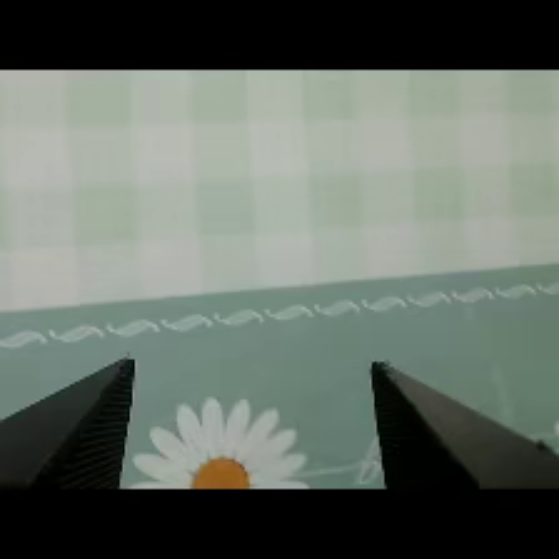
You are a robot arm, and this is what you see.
[INFO] pixel <48, 218> z-depth (millimetres): 373
[INFO] pixel <53, 422> camera distance (millimetres): 90
[INFO] estimated depth of pixel <375, 178> (millimetres): 419
